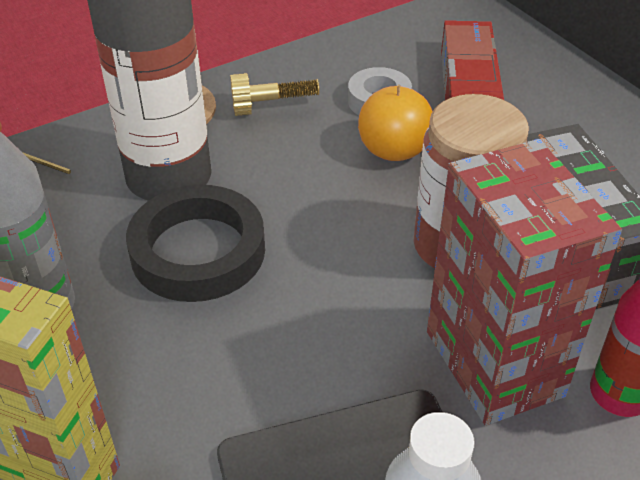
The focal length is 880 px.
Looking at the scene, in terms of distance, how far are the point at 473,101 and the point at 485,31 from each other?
261 mm

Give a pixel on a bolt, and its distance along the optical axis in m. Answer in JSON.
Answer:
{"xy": [266, 92], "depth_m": 0.824}

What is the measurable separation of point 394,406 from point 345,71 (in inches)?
16.16

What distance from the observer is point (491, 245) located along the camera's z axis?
50.8 centimetres

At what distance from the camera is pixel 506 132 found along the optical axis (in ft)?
2.011

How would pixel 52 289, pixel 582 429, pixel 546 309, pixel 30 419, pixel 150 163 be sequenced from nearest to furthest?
1. pixel 30 419
2. pixel 546 309
3. pixel 582 429
4. pixel 52 289
5. pixel 150 163

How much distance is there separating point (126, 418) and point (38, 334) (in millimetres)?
177

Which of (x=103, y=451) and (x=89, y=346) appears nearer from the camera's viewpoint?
(x=103, y=451)

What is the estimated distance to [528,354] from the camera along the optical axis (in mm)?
548

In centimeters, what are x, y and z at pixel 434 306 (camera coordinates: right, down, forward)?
(8.1, 4.7, 62.0)

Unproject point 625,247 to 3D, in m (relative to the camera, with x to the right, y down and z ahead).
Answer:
(0.216, 0.005, 0.619)

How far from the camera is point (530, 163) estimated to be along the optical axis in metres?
0.532

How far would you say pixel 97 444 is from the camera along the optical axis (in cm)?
53.1

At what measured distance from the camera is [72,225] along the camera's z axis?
73.1 centimetres

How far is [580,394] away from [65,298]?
1.176ft

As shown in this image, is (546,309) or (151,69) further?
(151,69)

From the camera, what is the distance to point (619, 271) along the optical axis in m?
0.638

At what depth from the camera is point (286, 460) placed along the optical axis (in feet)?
1.851
